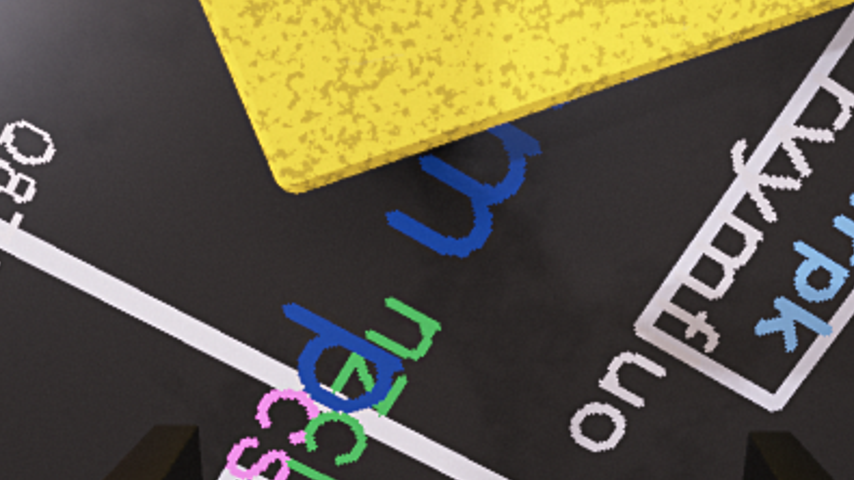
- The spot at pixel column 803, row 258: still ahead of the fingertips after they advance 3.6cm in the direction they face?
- yes
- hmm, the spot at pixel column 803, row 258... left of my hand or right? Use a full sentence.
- The spot at pixel column 803, row 258 is positioned to the gripper's right.
